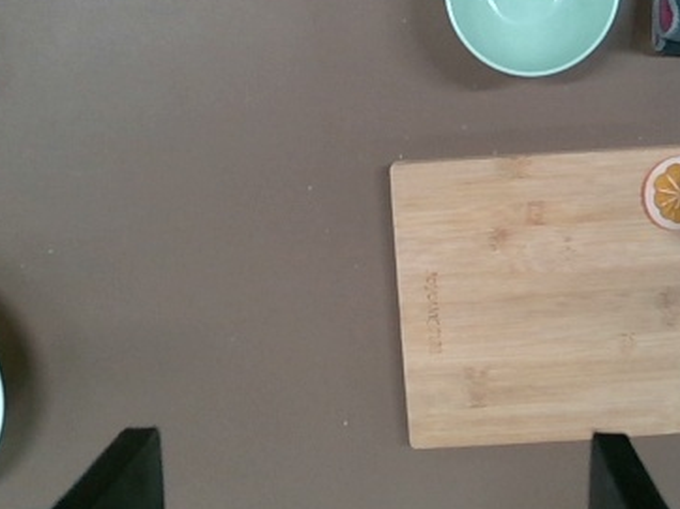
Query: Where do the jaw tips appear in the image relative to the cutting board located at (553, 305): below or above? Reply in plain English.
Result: The jaw tips appear below the cutting board located at (553, 305) in the image.
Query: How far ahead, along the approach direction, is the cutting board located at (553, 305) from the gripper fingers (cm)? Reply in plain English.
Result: The approach depth from the fingertips to the cutting board located at (553, 305) is about 40.5 cm.
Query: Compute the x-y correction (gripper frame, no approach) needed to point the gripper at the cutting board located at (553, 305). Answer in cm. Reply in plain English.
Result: In the gripper's frame, pointing the fingers straight at the cutting board located at (553, 305) calls for a shift of 11.1 cm to the right and 8.3 cm down.
